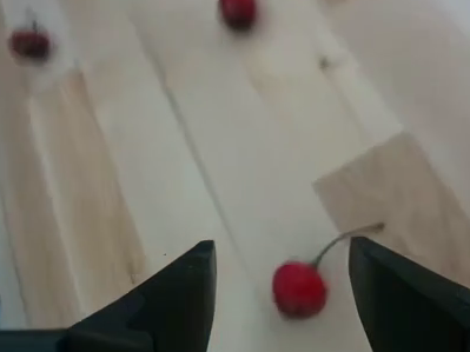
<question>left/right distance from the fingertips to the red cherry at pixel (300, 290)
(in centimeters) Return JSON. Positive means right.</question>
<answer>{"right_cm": 1.0}</answer>
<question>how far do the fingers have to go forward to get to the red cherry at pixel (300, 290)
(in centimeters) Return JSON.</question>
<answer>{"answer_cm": 2.4}</answer>
